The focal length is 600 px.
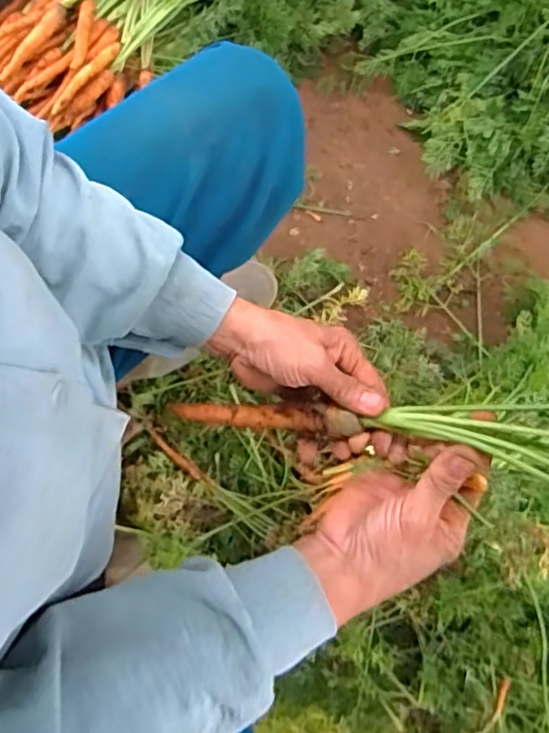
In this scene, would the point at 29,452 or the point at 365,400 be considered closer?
the point at 29,452

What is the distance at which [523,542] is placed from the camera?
2.152 ft

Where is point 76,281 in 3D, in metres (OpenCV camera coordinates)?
(-0.130, -0.059, 0.380)

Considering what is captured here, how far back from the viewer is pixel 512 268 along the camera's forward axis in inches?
31.88

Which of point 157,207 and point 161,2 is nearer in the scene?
point 157,207

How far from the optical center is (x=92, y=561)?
429 millimetres

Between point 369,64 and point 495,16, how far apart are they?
0.182m

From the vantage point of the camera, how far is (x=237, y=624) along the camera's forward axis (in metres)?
0.360

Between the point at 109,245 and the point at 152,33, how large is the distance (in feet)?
1.610

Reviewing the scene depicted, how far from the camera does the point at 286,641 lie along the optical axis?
0.370 meters

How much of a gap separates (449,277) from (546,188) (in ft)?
0.625

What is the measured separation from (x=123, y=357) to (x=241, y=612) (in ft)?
0.729

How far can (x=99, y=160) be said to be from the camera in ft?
1.403

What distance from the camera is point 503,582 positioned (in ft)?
2.134

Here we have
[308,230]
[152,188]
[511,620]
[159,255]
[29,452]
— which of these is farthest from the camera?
[308,230]

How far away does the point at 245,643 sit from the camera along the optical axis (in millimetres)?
363

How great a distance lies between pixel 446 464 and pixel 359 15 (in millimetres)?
696

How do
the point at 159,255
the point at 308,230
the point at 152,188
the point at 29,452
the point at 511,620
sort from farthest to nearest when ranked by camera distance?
1. the point at 308,230
2. the point at 511,620
3. the point at 152,188
4. the point at 159,255
5. the point at 29,452

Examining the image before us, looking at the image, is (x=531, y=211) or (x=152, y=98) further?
(x=531, y=211)

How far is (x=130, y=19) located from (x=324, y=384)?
60.7 cm

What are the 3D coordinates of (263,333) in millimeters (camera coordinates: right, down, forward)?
(-8, -27, 398)

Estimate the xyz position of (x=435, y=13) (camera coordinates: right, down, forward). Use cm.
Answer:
(24.2, -52.8, 81.0)

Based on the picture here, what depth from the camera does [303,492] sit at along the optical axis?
0.703 m
